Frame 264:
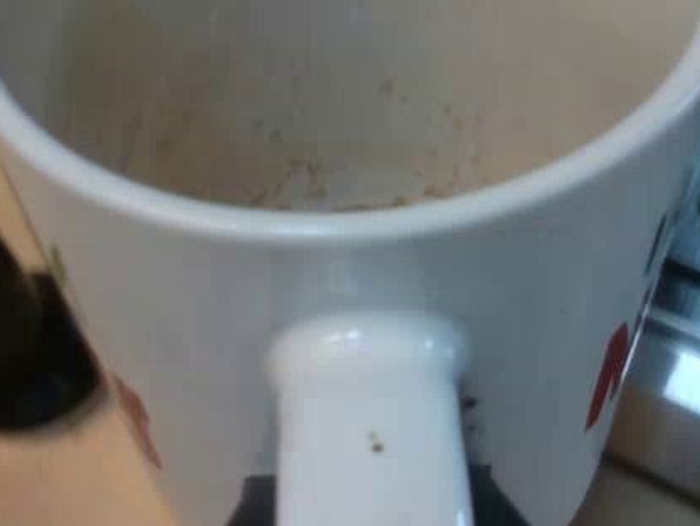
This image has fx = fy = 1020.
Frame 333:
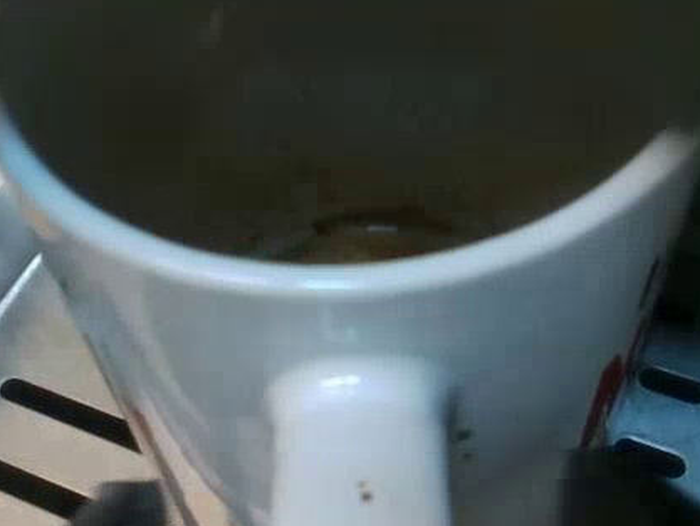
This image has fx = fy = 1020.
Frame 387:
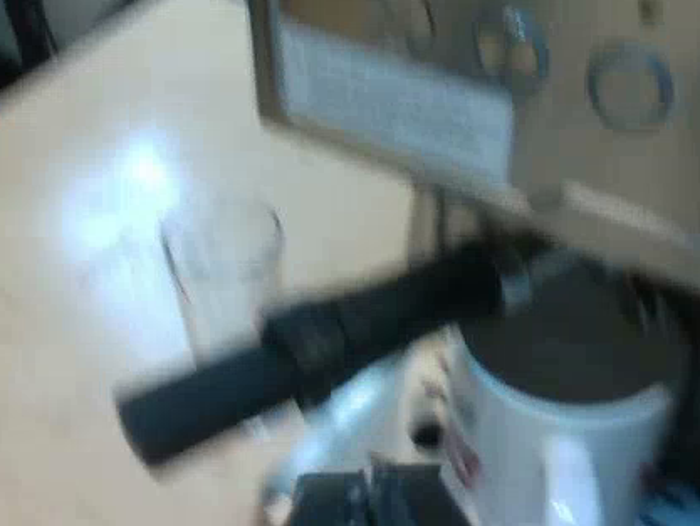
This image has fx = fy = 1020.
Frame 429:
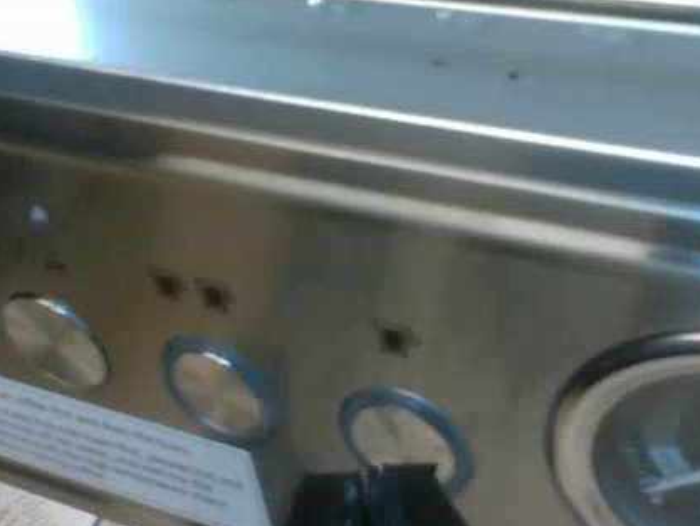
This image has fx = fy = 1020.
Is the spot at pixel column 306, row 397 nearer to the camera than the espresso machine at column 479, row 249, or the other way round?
the espresso machine at column 479, row 249
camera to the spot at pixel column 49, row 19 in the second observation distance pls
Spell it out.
thirteen centimetres
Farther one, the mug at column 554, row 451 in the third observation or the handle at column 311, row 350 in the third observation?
the mug
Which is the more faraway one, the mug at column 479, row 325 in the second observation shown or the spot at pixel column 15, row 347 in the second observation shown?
the spot at pixel column 15, row 347 in the second observation shown
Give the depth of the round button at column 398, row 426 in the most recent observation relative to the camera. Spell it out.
fourteen centimetres
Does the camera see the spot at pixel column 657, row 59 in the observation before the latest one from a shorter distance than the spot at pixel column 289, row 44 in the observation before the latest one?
yep
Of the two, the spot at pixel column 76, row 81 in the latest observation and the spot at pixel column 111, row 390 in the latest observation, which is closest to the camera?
the spot at pixel column 76, row 81 in the latest observation
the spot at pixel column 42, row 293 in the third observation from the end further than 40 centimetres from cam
nope
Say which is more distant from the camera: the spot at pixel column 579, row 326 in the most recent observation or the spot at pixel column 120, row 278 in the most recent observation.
the spot at pixel column 120, row 278 in the most recent observation
